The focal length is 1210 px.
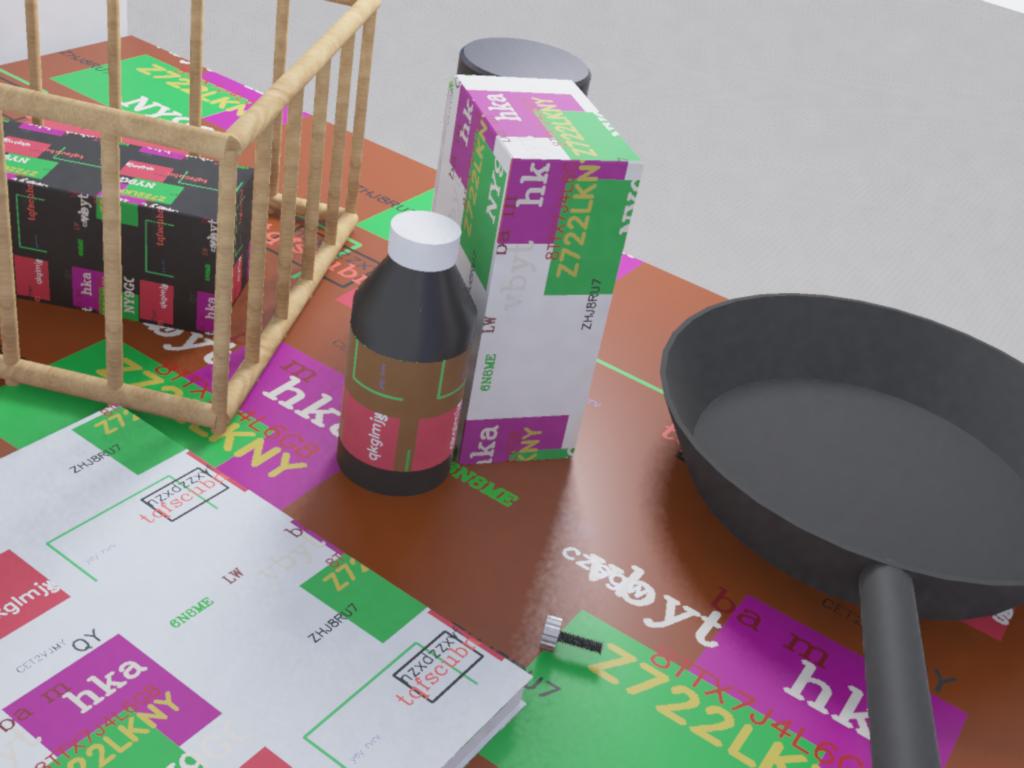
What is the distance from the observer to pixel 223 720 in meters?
0.422

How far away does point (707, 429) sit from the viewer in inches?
25.28

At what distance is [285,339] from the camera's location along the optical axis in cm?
65.4

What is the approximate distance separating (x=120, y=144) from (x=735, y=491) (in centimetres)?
37.9

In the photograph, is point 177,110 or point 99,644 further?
point 177,110

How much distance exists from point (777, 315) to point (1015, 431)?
143 millimetres

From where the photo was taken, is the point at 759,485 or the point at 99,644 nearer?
the point at 99,644

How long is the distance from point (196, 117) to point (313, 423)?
9.98 inches

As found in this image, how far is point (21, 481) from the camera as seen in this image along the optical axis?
1.655 feet

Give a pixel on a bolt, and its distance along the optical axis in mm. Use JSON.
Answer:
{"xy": [557, 635], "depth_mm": 487}

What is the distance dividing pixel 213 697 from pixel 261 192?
23.7cm

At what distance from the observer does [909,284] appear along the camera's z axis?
2414 mm

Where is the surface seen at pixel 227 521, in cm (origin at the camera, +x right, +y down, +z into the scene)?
(-11.9, 5.7, 50.5)

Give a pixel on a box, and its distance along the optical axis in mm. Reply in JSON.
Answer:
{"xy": [533, 256], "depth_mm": 530}

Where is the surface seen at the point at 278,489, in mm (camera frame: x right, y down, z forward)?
(-106, 48, 552)

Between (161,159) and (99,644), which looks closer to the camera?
(99,644)

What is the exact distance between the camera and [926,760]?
390 millimetres

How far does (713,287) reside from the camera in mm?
2264

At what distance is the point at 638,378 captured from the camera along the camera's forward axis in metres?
0.680
